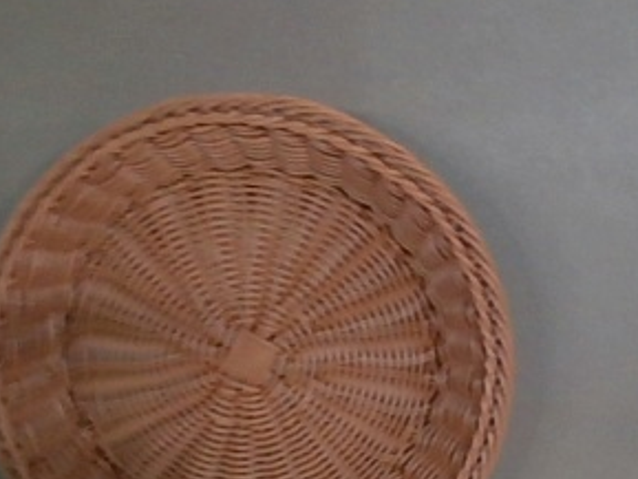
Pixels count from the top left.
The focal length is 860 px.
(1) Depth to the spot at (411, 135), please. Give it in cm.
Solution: 50.7
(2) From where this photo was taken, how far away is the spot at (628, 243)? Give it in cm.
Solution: 50.8
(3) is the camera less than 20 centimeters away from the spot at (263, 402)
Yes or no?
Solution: no
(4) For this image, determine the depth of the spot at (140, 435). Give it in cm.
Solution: 50.7
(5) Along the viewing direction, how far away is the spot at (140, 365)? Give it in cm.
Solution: 50.4
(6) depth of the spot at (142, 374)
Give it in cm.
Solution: 50.5
